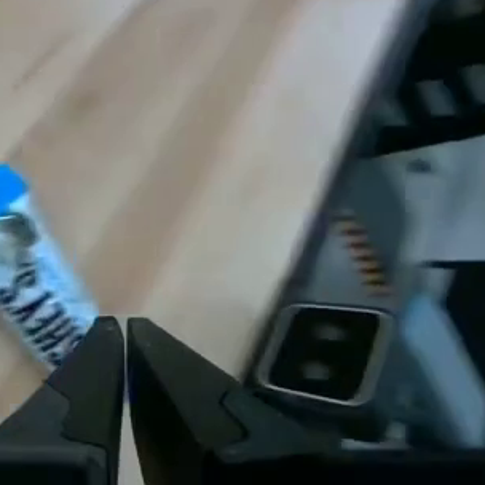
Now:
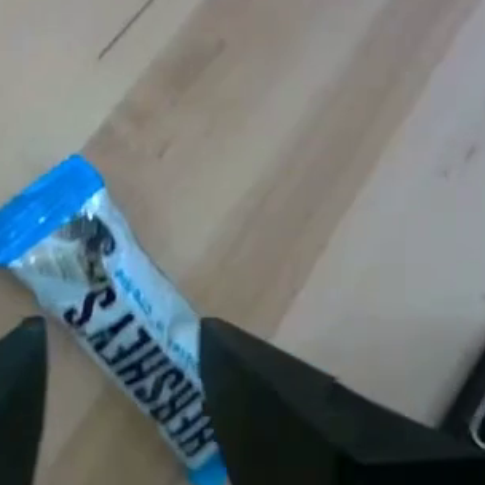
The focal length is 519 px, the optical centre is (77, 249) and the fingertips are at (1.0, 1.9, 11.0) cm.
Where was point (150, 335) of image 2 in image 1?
[63, 310]
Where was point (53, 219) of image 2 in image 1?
out of view
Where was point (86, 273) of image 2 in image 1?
[15, 260]
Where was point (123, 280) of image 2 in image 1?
[42, 266]
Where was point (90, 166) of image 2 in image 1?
[15, 175]
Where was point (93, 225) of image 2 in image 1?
[20, 221]
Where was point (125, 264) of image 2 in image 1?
[43, 253]
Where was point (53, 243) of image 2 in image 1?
out of view
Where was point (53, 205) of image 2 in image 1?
out of view
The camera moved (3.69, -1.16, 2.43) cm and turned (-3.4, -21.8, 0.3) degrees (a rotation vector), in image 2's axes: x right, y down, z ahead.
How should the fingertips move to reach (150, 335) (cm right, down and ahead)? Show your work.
Same point in image 1: (63, 310)
Lens distortion: small
Corrected for the turn = (63, 310) rotated by (3.4, 21.8, -0.3) degrees = (268, 281)
Parallax in x = 268 - 150 = 118 px
Pixels from centre = 268 - 77 = 191 px
Depth = (focal length * move right - pixels from centre * move ahead) / parallax = (519 * 3.69 - 191 * 2.43) / 118 = (1915.11 - 464.13) / 118 = 1450.98 / 118 = 12.3 cm
Right of the camera = (x - centre x) * depth / focal length = (150 - 77) * 12.3 / 519 = 1.7 cm
Down from the camera = (y - centre y) * depth / focal length = (335 - 249) * 12.3 / 519 = 2.0 cm
Offset = (right, down, depth) - fingertips = (1.7, 2.0, 12.3) - (1.0, 1.9, 11.0) = (0.7, 0.1, 1.3) cm
If I closed now, would that point be between the fingertips? maybe
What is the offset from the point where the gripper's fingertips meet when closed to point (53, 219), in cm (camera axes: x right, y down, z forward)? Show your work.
Same point in image 1: out of view, so can't triangulate
Estimated depth ≈ 12.2 cm
Right of the camera = (x - centre x) * depth / focal length = (53 - 77) * 12.2 / 519 = -0.6 cm
Down from the camera = (y - centre y) * depth / focal length = (219 - 249) * 12.2 / 519 = -0.7 cm
Offset = (right, down, depth) - fingertips = (-0.6, -0.7, 12.2) - (1.0, 1.9, 11.0) = (-1.6, -2.6, 1.2) cm
If I closed now, would that point be between the fingertips? no
